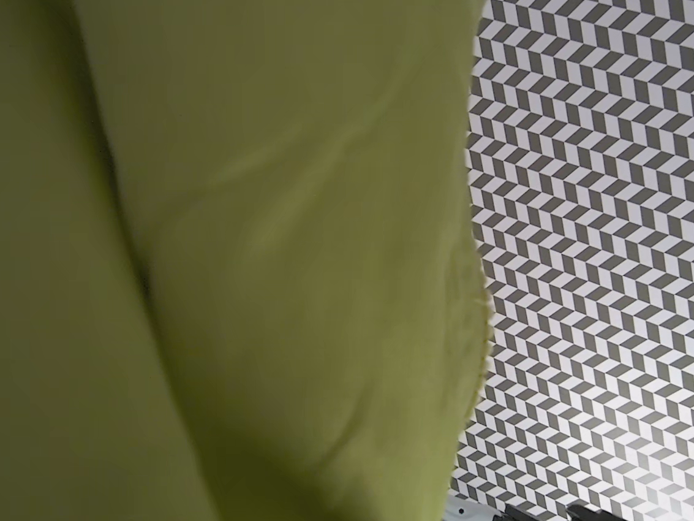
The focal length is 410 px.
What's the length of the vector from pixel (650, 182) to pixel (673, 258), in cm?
10.8 cm

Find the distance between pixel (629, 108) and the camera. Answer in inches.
22.5 in

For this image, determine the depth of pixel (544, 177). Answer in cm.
63.5 cm

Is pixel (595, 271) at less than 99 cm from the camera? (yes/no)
yes

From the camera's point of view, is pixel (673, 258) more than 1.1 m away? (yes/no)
no

